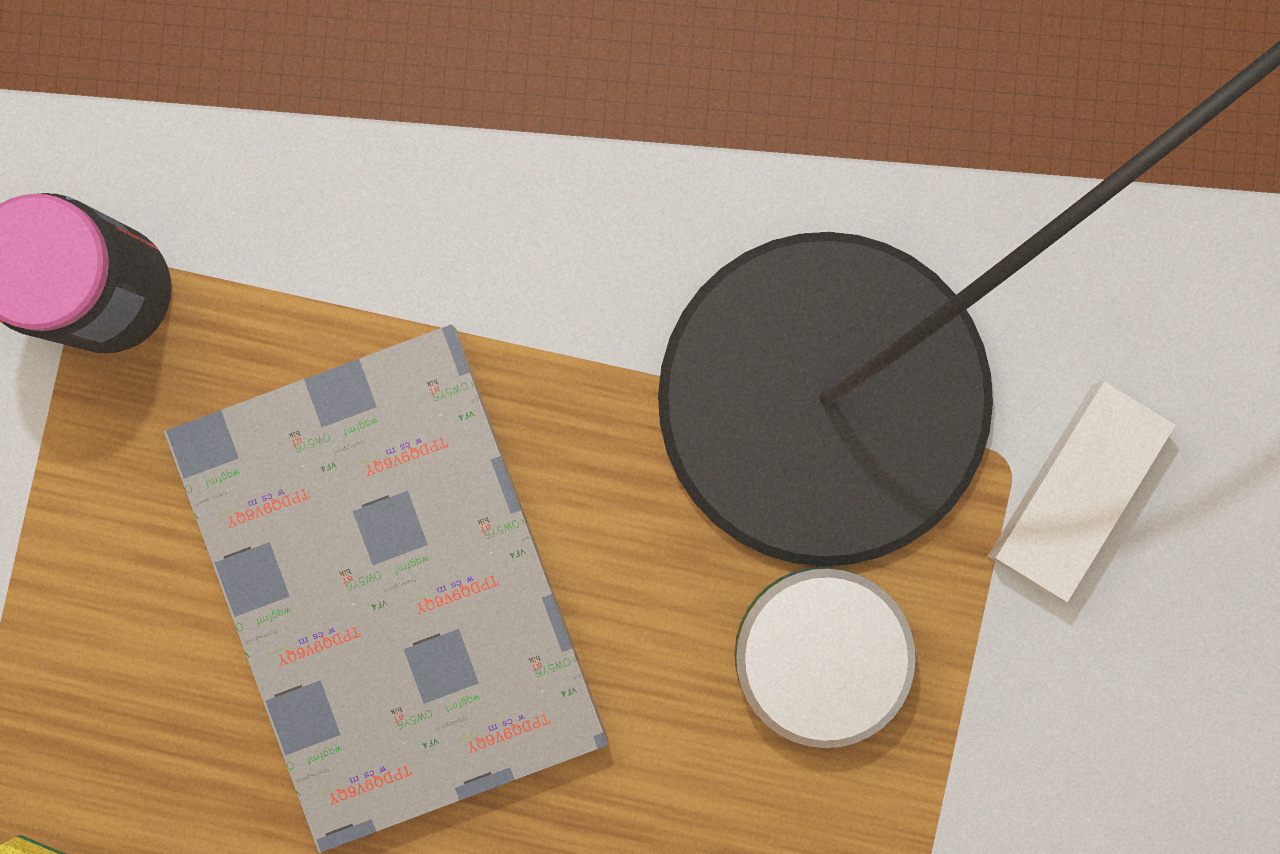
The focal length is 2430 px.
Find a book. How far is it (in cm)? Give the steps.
Position in the image: (386, 588)
Endpoints: (308, 377), (464, 798)
Size in the image = √((464 - 308)² + (798 - 377)²) = 449 px
True size ≈ 21.4 cm
Distance from the camera = focal length · true size / size in the image = 2430 · 21.4 / 449 = 115.8 cm
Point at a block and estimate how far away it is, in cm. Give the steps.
Position in the image: (1081, 490)
Endpoints: (1026, 580), (1136, 401)
Size in the image = √((1136 - 1026)² + (580 - 401)²) = 210 px
True size ≈ 10.0 cm
Distance from the camera = focal length · true size / size in the image = 2430 · 10.0 / 210 = 115.7 cm
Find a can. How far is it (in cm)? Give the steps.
Position in the image: (824, 657)
Endpoints: (743, 617), (905, 698)
Size in the image = √((905 - 743)² + (698 - 617)²) = 181 px
True size ≈ 8.6 cm
Distance from the camera = focal length · true size / size in the image = 2430 · 8.6 / 181 = 115.5 cm
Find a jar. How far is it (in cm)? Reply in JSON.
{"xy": [78, 275], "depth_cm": 104.5}
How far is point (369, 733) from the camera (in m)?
1.16
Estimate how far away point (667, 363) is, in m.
1.17
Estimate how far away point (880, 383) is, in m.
1.17
